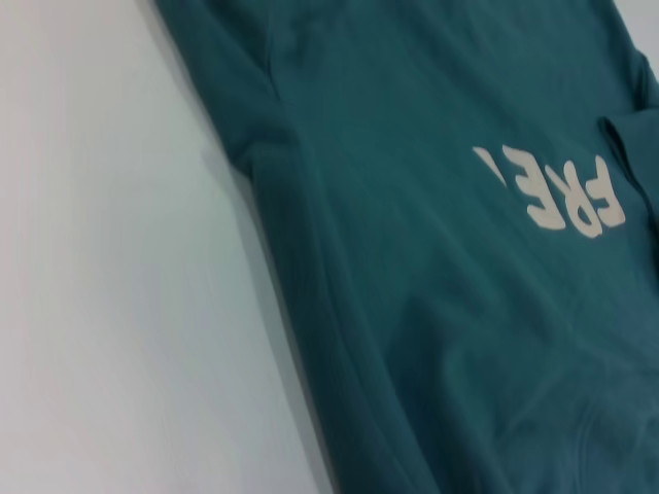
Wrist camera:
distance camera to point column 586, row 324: 12.6 in
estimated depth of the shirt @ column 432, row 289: 9.7 in
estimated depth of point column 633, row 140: 18.2 in
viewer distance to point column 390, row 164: 10.8 in
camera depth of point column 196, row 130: 9.2 in
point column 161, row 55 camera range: 9.5 in
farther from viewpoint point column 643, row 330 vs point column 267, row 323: point column 643, row 330
